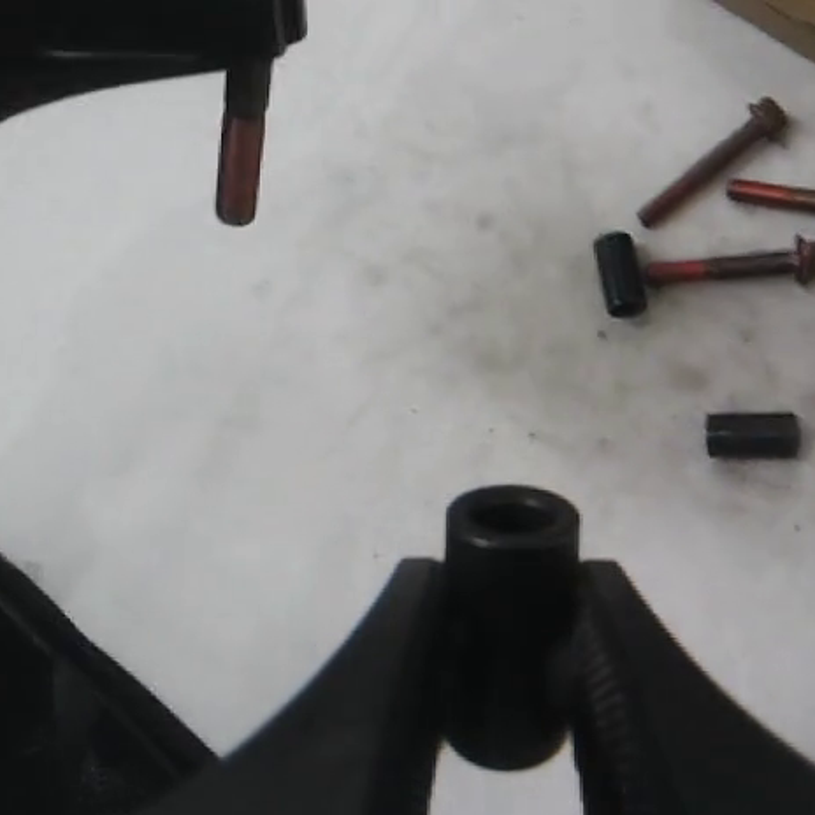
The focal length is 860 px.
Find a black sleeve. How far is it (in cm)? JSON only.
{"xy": [508, 624], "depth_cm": 10.6}
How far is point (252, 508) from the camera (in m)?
0.436
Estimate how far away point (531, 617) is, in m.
0.106
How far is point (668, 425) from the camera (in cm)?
36.6
